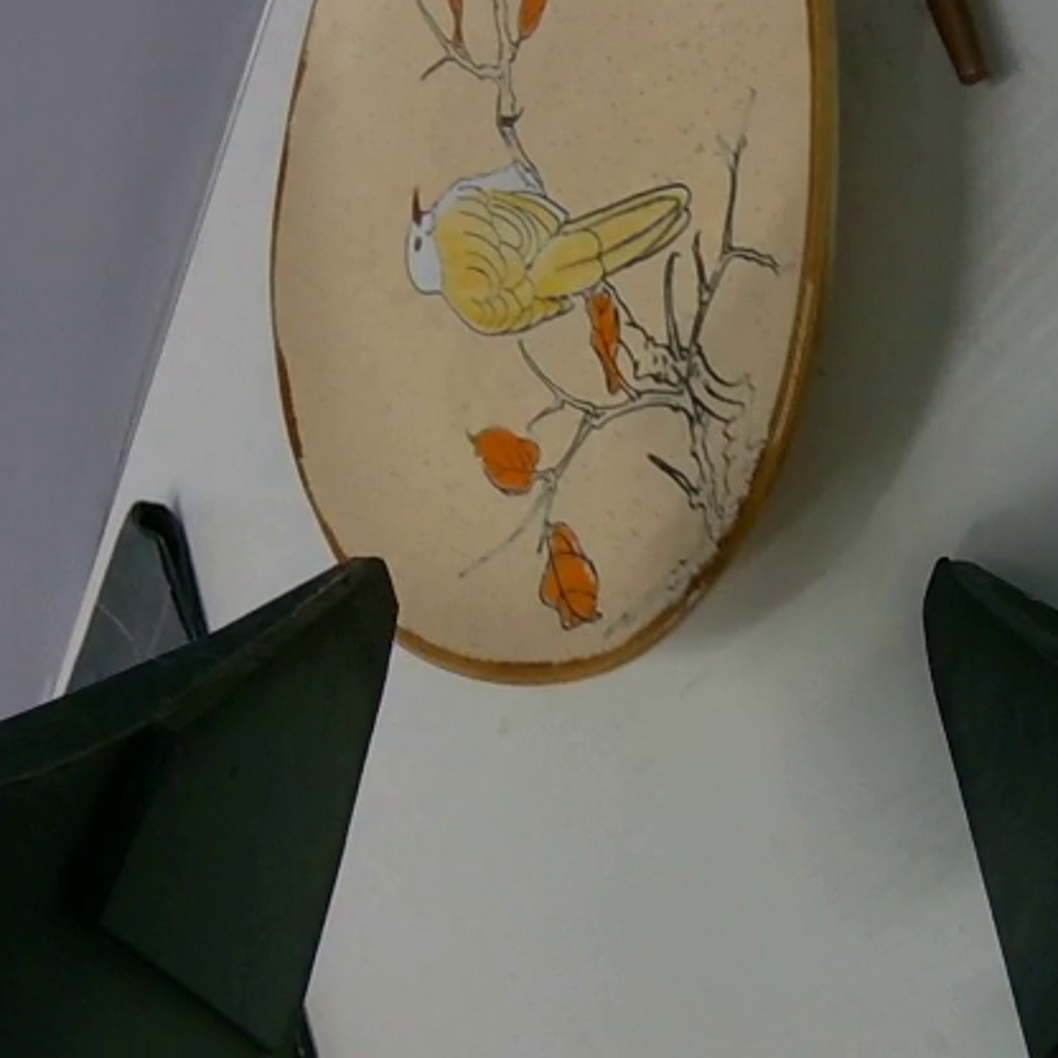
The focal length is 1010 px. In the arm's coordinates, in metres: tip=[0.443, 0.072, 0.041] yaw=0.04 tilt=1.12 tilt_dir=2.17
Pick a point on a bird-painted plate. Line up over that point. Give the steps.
Bird-painted plate: pixel (563, 245)
Spot straight below the gripper: (705, 578)
Offset right in the picture ≈ -0.058 m
Offset up in the picture ≈ 0.062 m
Picture right, in the arm's axes = (cos(yaw), sin(yaw)) = (cos(0.04), sin(0.04)) = (0.999, 0.040)
Picture up, in the arm's axes = (-sin(yaw), cos(yaw)) = (-0.040, 0.999)
Move = offset right × picture right + offset up × picture up = -0.058 × (0.999, 0.040) + 0.062 × (-0.040, 0.999) = (-0.060, 0.060) m
Goal = tip + move = (0.443, 0.072) + (-0.060, 0.060) = (0.383, 0.132) m
Distance to move = √((-0.060)² + 0.060²) = 0.085 m
Lined up before moving (within 0.02 m)? 0.085 ≥ 0.02, so no
